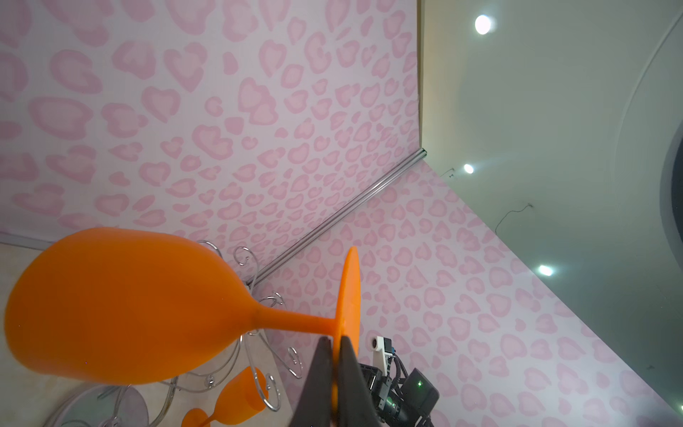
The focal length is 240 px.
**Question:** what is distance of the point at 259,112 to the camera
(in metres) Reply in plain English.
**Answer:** Somewhere near 0.561 m.

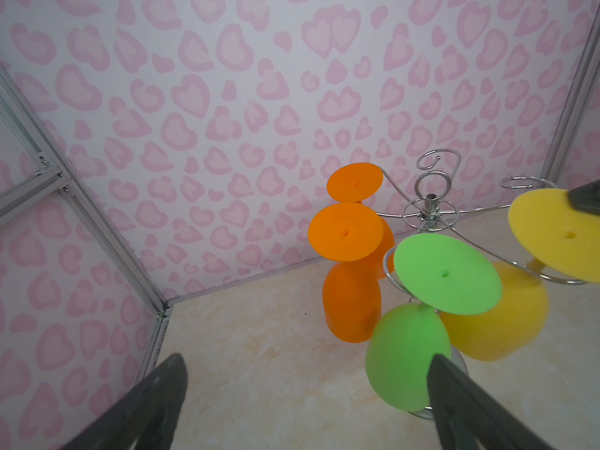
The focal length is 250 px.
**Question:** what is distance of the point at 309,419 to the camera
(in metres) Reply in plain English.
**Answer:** Somewhere near 0.432 m.

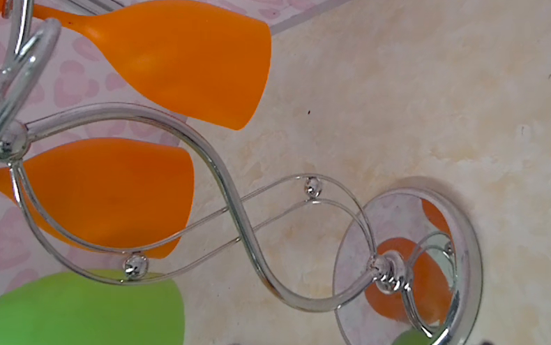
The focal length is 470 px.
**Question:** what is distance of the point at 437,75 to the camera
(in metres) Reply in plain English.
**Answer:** Somewhere near 0.447 m.

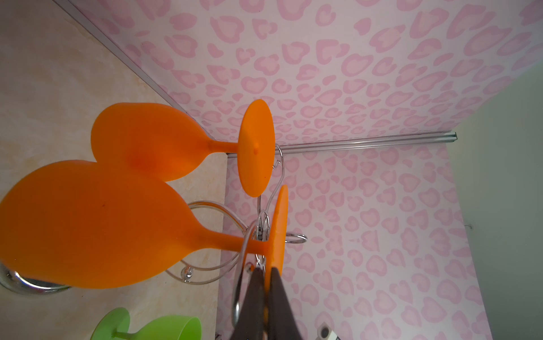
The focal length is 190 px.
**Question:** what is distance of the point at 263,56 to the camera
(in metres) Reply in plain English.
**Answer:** Somewhere near 0.448 m.

